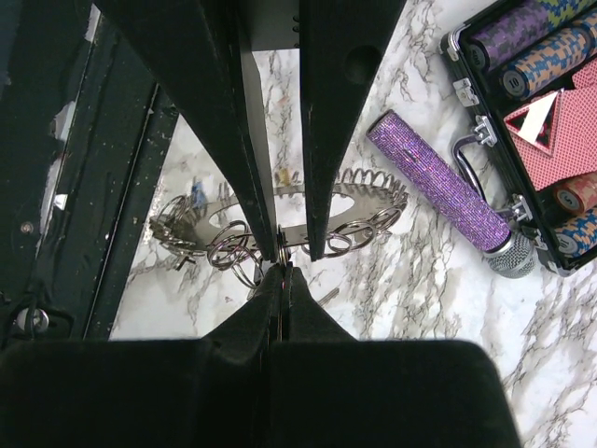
[INFO] the glittery purple tube at (457,201) grasp width: 36 mm
[INFO] camera depth of the glittery purple tube at (457,201): 374 mm
